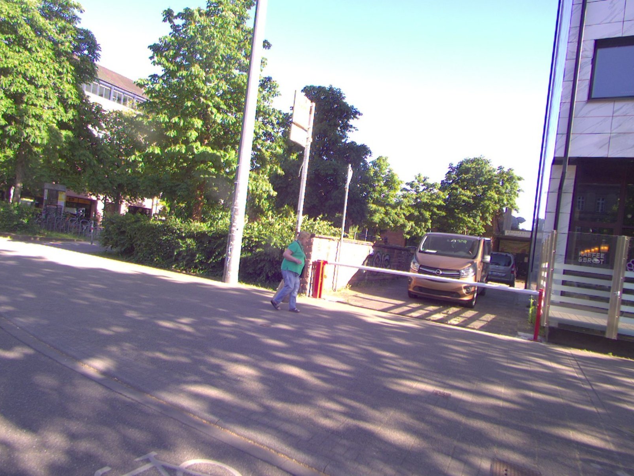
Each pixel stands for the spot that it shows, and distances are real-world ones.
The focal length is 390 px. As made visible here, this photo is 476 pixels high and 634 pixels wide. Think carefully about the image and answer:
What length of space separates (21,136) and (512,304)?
20.9 metres

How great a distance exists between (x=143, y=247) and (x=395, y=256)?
30.0 feet

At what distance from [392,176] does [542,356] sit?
28.3 meters

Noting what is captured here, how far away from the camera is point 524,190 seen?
35097 mm

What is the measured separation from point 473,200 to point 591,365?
29.9 metres

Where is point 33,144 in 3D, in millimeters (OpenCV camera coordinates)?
(-15278, -4833, 21259)

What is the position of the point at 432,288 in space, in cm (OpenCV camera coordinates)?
(307, 129, 1039)

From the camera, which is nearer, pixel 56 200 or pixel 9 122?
pixel 9 122

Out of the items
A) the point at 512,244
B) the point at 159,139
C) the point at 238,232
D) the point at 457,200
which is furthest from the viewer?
the point at 512,244

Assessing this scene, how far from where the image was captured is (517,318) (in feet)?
32.4

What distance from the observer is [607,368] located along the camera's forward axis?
20.2 feet

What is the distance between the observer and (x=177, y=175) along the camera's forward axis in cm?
1400

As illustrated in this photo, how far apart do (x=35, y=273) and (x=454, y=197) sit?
31647 millimetres

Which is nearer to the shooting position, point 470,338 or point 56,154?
point 470,338

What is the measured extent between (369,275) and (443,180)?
87.8ft

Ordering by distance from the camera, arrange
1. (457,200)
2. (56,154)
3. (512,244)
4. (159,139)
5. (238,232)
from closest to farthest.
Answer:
(238,232) < (159,139) < (56,154) < (457,200) < (512,244)

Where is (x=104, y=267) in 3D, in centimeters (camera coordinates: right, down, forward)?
(-632, 84, 1166)

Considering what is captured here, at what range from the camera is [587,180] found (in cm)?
1151

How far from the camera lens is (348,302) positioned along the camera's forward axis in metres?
9.86

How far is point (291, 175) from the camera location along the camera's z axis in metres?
22.8

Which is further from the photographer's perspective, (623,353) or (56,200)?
(56,200)

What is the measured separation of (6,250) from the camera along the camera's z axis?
13089 millimetres

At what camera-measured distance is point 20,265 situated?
33.1 ft
